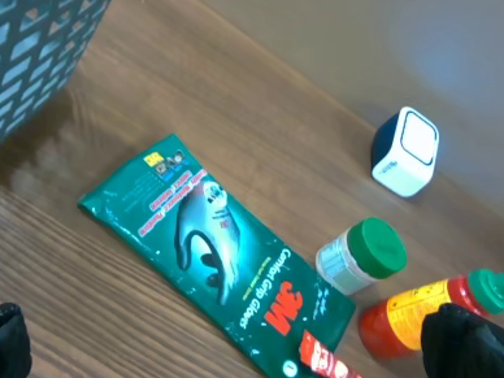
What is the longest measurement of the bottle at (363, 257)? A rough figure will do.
4 inches
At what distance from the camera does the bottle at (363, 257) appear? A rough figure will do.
17 inches
